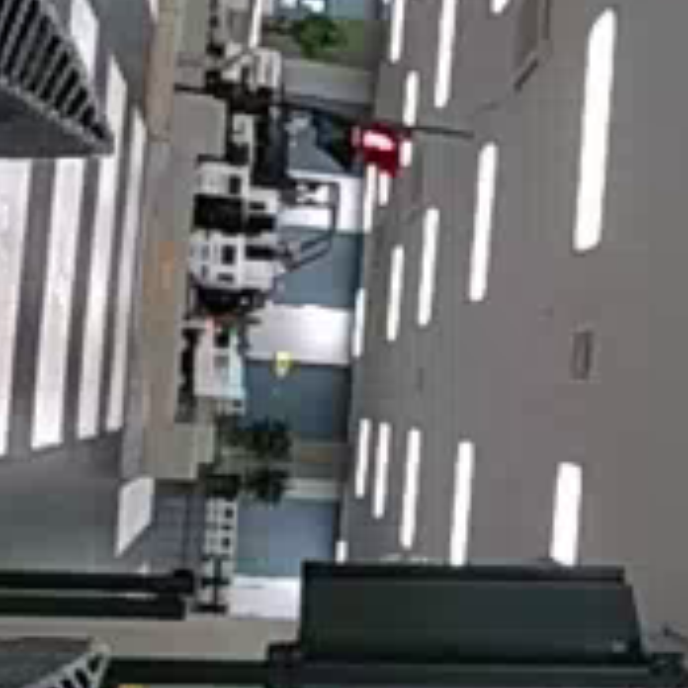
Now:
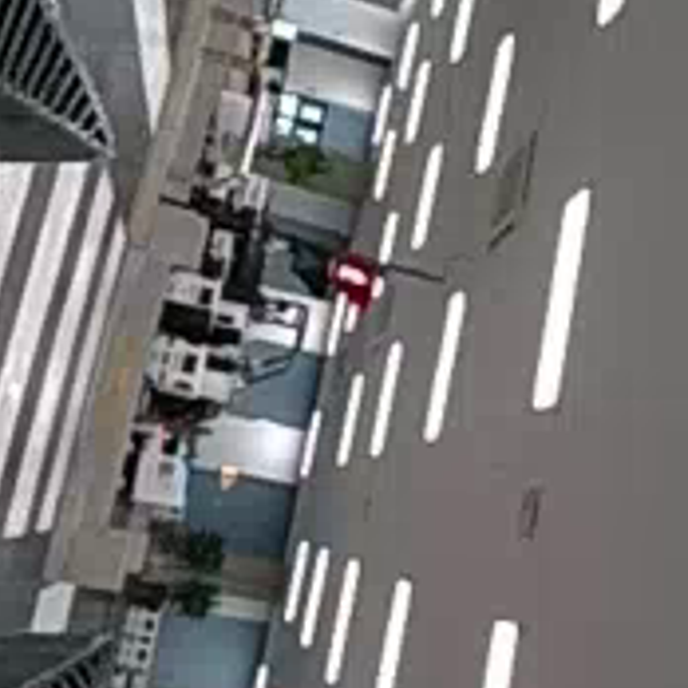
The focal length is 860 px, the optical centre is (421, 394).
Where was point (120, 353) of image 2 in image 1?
[159, 250]
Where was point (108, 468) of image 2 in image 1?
[166, 366]
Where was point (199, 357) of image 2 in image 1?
[237, 248]
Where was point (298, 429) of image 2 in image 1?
[345, 310]
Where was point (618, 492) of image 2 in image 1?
[669, 321]
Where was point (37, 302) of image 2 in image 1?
[69, 203]
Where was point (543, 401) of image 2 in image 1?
[586, 241]
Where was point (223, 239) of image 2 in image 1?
[243, 123]
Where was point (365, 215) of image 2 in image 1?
[384, 78]
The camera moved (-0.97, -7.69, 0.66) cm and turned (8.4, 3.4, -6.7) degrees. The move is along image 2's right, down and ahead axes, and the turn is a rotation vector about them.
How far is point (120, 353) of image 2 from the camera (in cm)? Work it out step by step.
In image 1: (159, 250)
Lens distortion: small
Corrected for the turn = (159, 250) rotated by (-8.4, -3.4, 6.7) degrees = (118, 343)
Parallax in y = 343 - 353 = -10 px
Pixels from centre = 343 - 394 = -51 px
Depth = (focal length × move down - pixels from centre × move ahead) / parallax = (860 × (-7.69) - (-51) × 0.66) / (-10) = (-6613.4 - (-33.66)) / (-10) = -6579.74 / (-10) = 658.0 cm
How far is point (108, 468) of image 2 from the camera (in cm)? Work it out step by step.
In image 1: (166, 366)
Lens distortion: small
Corrected for the turn = (166, 366) rotated by (-8.4, -3.4, 6.7) degrees = (106, 460)
Parallax in y = 460 - 468 = -8 px, too small to triangulate
Estimated depth ≈ 635.5 cm
